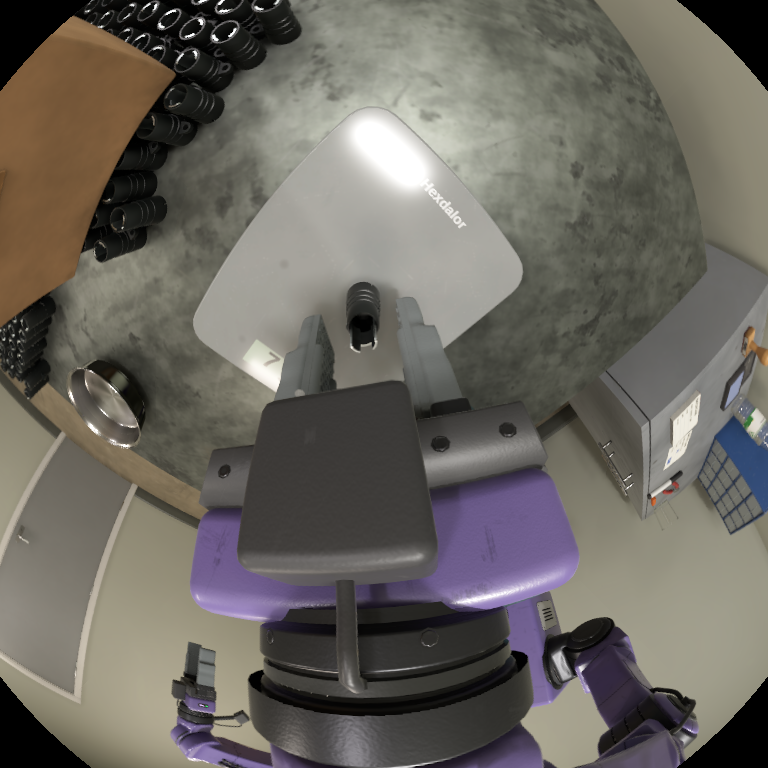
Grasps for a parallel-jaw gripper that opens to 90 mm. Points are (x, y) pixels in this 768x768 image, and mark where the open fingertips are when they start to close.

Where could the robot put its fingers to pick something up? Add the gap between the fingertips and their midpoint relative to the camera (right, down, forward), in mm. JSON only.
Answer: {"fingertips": [[329, 312], [397, 311]], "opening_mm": 41, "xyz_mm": [-12, -44, 172]}

